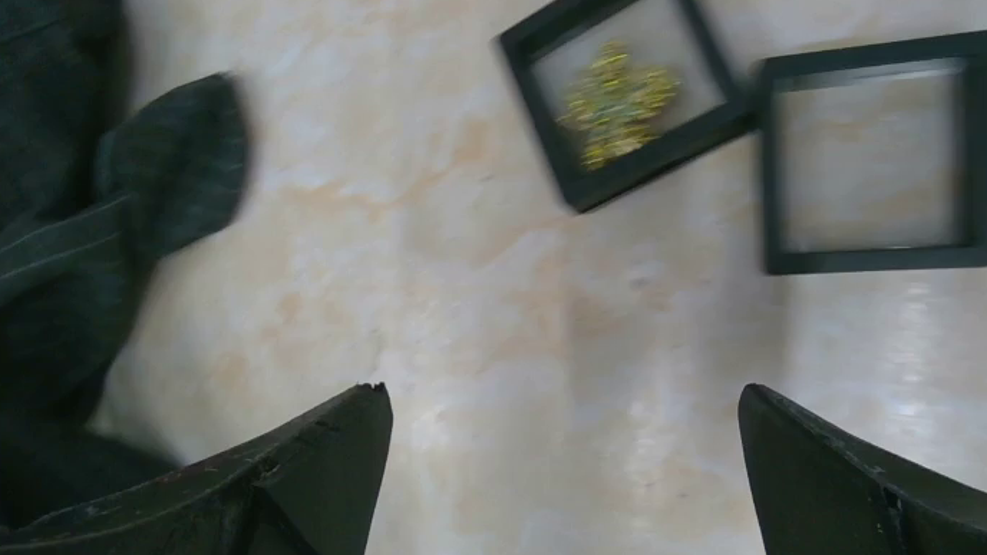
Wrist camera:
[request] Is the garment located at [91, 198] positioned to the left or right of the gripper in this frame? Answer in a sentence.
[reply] To center on the garment located at [91, 198], the arm must translate left.
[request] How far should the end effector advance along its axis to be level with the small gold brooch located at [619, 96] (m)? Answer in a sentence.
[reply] Along the tool axis, the small gold brooch located at [619, 96] sits beyond the tool tip by 0.117 meters.
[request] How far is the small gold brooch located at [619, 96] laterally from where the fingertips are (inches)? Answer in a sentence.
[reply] Centering the tool tip on the small gold brooch located at [619, 96] calls for a sideways translation of 0.8 inches to the right.
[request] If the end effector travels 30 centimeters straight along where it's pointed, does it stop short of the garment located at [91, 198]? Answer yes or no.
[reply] No
